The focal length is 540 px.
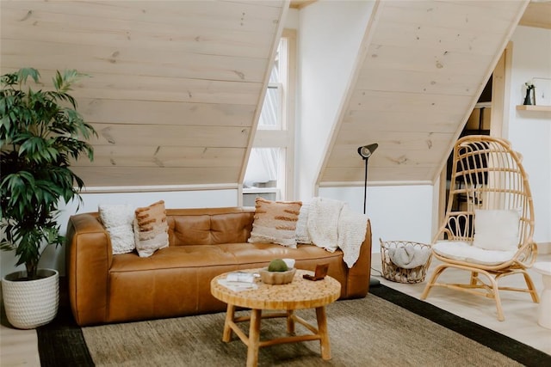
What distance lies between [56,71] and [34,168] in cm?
67

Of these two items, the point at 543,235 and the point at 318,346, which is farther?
the point at 543,235

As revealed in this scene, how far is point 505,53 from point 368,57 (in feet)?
6.67

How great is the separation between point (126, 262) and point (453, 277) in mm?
2676

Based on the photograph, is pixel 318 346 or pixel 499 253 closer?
pixel 318 346

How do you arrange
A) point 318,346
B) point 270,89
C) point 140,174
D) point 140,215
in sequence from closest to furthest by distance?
1. point 318,346
2. point 140,215
3. point 140,174
4. point 270,89

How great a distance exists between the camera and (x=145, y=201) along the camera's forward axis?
4.29 metres

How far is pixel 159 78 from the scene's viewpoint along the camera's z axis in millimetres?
3709

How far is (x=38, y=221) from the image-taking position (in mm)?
3275

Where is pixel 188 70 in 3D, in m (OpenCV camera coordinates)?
(-0.60, -0.79, 3.74)

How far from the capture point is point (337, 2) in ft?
14.5

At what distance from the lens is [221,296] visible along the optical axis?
2.71 m

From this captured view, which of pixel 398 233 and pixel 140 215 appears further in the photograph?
pixel 398 233

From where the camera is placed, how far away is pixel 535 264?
137 inches

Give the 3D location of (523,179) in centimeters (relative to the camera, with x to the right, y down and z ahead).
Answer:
(172, -3, 374)

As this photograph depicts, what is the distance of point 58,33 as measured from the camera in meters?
3.27

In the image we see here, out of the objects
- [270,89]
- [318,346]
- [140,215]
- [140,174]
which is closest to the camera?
[318,346]

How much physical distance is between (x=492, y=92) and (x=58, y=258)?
14.3 feet

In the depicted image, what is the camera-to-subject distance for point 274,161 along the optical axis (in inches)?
207

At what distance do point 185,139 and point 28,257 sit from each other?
1.45 m

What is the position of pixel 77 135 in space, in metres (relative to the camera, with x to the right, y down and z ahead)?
(-1.36, -0.33, 3.73)

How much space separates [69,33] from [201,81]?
0.93 metres

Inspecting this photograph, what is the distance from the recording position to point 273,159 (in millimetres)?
5250
